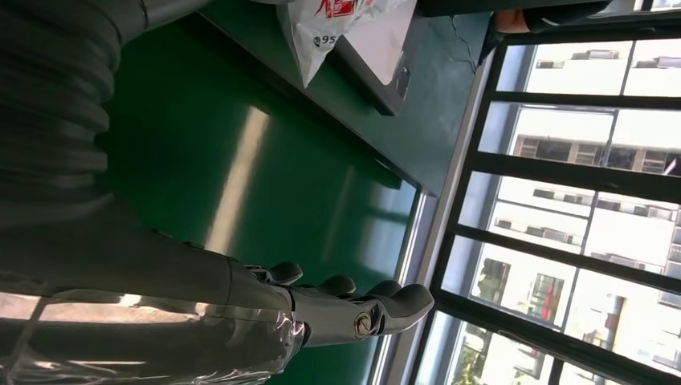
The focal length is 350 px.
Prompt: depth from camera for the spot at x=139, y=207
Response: 291 millimetres

